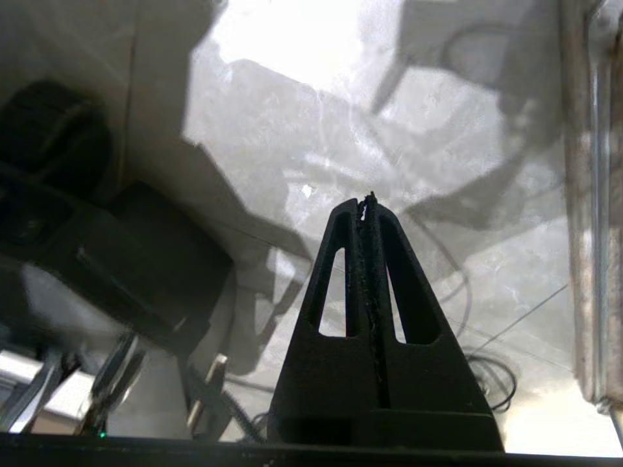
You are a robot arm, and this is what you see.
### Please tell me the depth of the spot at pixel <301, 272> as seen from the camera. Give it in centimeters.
That's 57.7 centimeters.

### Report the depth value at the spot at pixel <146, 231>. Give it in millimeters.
Roughly 475 millimeters from the viewpoint.

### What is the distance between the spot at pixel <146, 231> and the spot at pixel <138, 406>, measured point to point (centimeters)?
About 18.5 centimeters apart.

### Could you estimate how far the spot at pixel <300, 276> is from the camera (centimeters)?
58.1 centimeters from the camera.

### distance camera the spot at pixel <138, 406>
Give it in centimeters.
I'd estimate 38.8 centimeters.

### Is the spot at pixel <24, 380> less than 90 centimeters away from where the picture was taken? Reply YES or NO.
YES.

